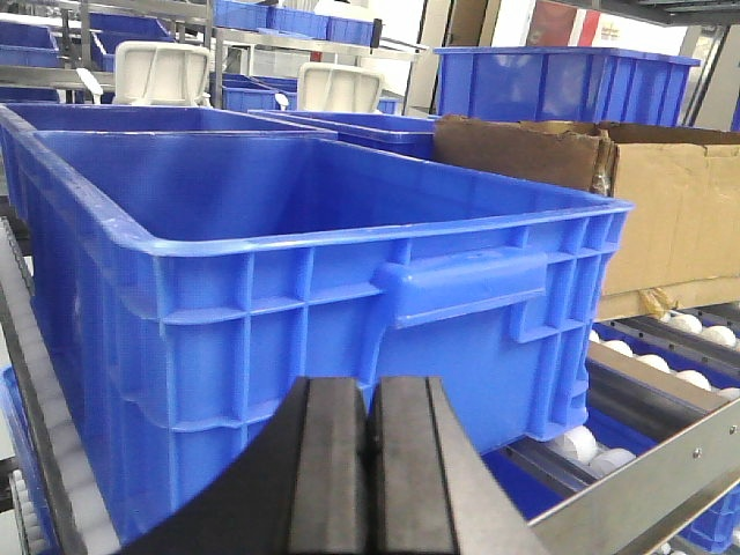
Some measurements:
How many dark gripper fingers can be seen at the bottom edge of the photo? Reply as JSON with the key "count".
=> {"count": 2}
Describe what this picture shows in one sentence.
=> A large, empty-looking blue plastic bin sits on a roller rack in front of a dark gripper, with a brown cardboard box and more blue bins around it.
Range to the spot at pixel column 306, row 476?
=> ~0.081 meters
Let me know the depth of the point at column 648, row 198.
=> ~0.570 meters
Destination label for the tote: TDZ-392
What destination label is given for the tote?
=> TDZ-392
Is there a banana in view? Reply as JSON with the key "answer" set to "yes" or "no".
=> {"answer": "no"}
